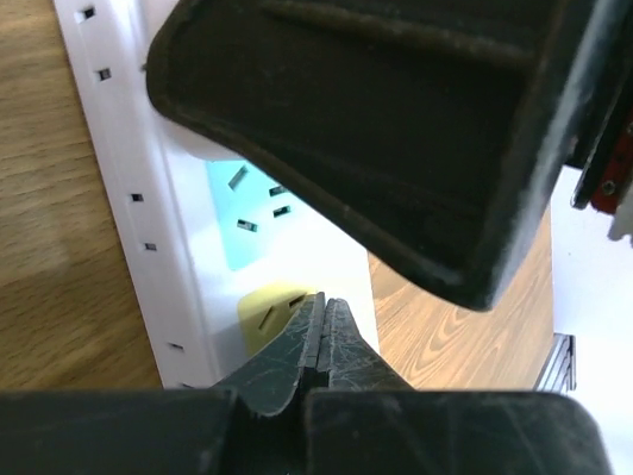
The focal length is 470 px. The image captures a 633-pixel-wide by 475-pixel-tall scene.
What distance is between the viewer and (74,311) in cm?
12.4

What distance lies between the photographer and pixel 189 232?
0.121 m

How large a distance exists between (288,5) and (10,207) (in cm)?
8.7

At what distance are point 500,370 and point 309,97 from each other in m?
0.401

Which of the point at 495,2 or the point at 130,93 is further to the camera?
the point at 130,93

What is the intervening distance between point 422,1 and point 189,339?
10.6 cm

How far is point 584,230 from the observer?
526 mm

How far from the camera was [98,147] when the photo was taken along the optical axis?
0.406 feet

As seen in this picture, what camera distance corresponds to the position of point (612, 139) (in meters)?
0.075

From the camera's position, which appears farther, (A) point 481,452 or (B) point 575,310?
(B) point 575,310

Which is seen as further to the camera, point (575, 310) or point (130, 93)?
point (575, 310)

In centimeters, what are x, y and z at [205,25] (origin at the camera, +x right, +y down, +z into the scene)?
(-1.7, -3.3, 7.5)

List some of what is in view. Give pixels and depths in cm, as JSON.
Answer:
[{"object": "cyan panel", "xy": [239, 219], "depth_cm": 13.1}, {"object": "dark bulk", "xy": [412, 118], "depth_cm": 5.6}, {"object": "yellow socket panel", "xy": [267, 314], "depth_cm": 14.1}]

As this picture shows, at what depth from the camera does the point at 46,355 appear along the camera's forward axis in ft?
0.390

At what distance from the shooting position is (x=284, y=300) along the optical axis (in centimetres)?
14.5

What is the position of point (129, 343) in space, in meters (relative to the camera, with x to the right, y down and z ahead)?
(-0.054, 0.031, 0.136)

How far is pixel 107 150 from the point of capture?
12.2cm

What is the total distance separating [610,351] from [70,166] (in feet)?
2.148
